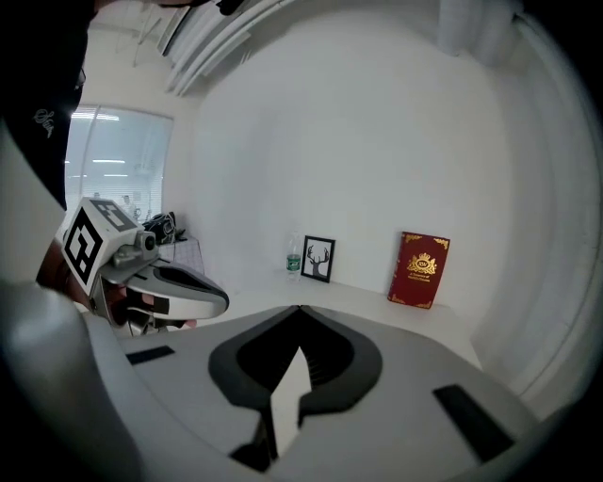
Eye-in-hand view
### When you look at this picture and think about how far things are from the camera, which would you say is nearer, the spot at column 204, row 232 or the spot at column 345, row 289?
The spot at column 345, row 289

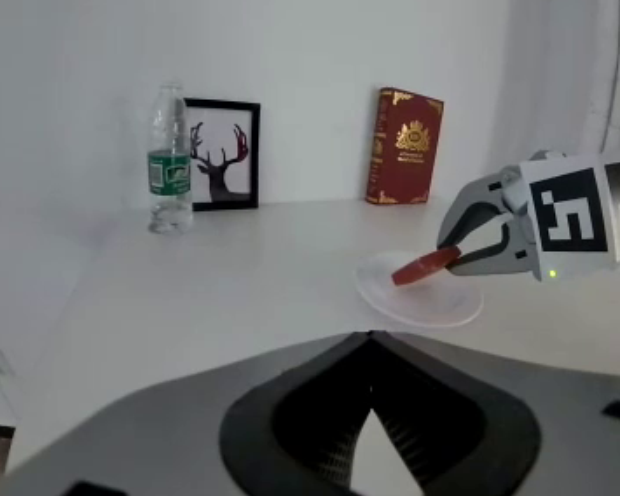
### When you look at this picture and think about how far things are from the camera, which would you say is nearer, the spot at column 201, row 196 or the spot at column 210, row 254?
The spot at column 210, row 254

